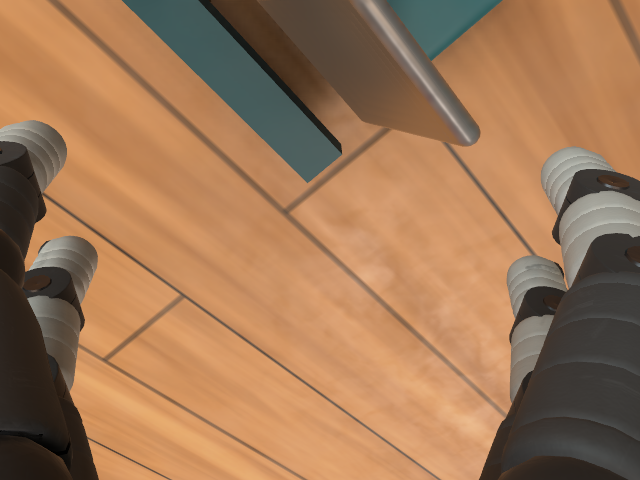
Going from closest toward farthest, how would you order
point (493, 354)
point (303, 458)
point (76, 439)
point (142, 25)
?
point (76, 439), point (142, 25), point (493, 354), point (303, 458)

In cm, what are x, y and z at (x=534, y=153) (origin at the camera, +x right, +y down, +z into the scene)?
(13.6, -5.5, 28.4)

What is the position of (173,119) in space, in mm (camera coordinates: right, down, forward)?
(-89, -73, 273)

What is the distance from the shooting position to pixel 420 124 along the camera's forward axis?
0.154m

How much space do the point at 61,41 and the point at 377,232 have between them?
22.2cm

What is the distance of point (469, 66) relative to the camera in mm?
256

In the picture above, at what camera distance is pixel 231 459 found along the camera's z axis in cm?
47.2

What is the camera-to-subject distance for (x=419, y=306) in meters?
0.355

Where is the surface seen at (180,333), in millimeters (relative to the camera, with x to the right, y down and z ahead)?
(-115, 77, 372)

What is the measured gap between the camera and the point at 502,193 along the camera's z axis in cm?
30.0

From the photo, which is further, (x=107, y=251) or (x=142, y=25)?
(x=107, y=251)

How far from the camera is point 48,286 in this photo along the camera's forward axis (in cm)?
11.9

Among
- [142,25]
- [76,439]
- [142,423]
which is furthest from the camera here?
[142,423]

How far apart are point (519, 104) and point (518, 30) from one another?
0.136ft

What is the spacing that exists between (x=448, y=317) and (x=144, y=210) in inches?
9.60

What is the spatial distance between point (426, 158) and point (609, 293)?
229 millimetres

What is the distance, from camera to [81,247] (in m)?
0.138

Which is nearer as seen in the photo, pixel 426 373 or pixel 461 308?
pixel 461 308

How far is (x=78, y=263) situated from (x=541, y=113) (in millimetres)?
260

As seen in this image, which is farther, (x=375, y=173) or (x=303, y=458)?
(x=303, y=458)

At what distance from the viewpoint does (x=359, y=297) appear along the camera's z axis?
1.147 feet

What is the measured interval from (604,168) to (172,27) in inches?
7.23

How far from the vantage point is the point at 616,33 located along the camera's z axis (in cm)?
24.6
